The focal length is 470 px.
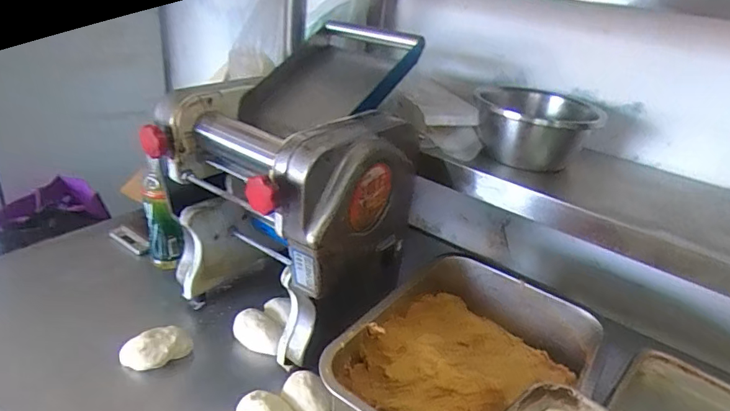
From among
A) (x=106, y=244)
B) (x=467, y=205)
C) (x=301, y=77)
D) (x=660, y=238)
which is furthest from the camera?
(x=467, y=205)

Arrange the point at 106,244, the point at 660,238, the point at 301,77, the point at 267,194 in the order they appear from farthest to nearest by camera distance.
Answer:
the point at 106,244
the point at 301,77
the point at 660,238
the point at 267,194

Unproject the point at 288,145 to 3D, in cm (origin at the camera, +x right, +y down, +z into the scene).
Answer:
(-8.9, -7.0, 54.9)

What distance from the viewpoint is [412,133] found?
76.0 cm

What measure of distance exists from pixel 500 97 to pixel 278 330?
50.9cm

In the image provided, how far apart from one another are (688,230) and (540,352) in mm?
253

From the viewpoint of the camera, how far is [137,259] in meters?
0.878

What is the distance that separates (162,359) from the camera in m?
0.658

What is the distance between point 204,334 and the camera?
29.60 inches

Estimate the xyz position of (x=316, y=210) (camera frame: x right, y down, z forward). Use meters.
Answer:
(-0.057, 0.005, 0.555)

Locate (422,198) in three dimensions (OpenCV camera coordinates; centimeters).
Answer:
(12.6, -1.4, 103.1)

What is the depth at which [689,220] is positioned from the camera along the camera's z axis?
2.015 ft

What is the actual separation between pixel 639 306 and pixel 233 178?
0.813 m

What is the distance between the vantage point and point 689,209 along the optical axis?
654 mm

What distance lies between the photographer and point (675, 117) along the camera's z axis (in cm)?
77.9

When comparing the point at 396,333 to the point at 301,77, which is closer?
the point at 396,333

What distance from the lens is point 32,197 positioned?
116.9 cm

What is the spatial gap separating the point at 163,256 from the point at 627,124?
2.791 ft

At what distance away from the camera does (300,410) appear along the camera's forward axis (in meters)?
0.612

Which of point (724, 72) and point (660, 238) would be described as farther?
point (724, 72)

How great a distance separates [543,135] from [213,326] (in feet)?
1.942

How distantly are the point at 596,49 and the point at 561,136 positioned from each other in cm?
21.4
